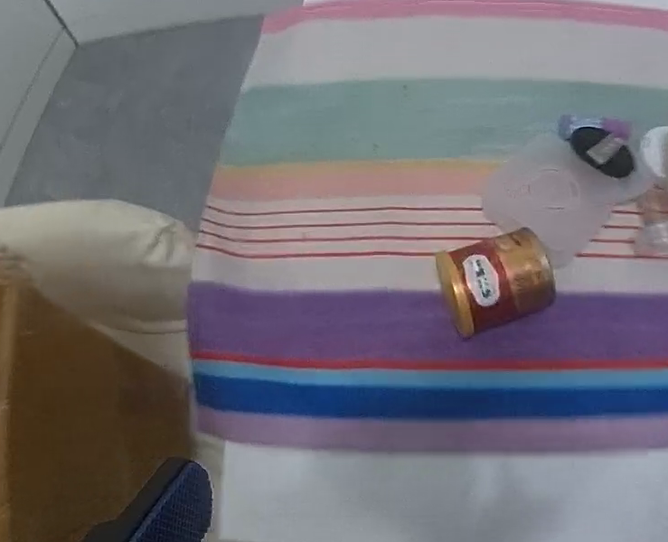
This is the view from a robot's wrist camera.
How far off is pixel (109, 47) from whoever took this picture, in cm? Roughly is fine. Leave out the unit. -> 125
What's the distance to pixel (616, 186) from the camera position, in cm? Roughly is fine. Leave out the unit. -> 37
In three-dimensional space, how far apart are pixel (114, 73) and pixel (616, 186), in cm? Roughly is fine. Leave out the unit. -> 119
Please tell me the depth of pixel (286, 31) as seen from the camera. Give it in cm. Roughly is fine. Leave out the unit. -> 50
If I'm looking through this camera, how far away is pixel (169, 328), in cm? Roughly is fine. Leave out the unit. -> 41
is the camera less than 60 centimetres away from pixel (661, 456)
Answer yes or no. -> yes
